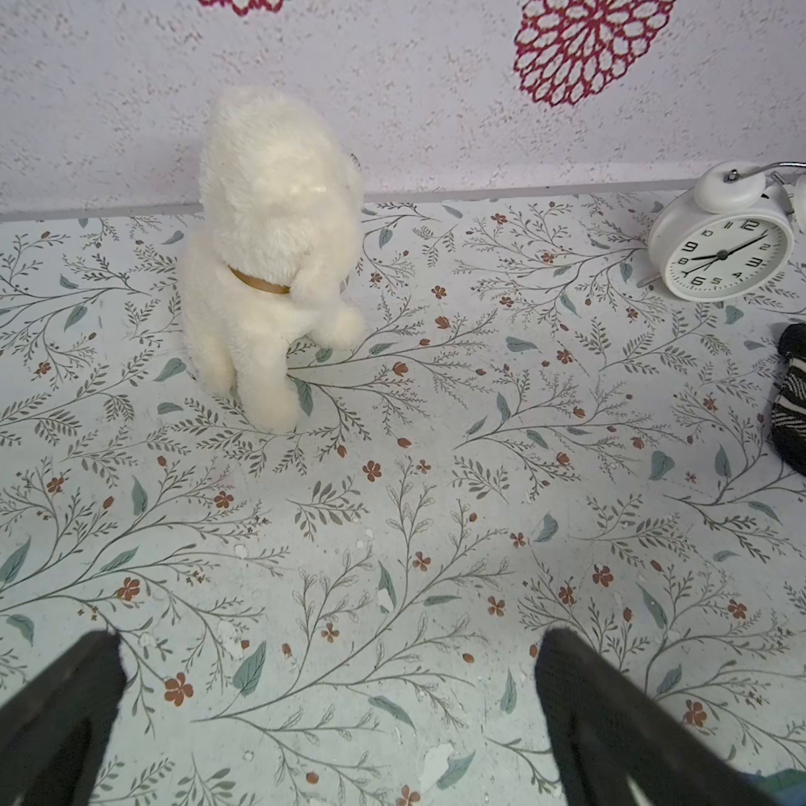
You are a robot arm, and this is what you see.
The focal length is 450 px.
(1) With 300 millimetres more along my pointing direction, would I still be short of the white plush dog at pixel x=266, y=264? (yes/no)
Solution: no
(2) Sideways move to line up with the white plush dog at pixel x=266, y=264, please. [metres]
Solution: 0.047 metres left
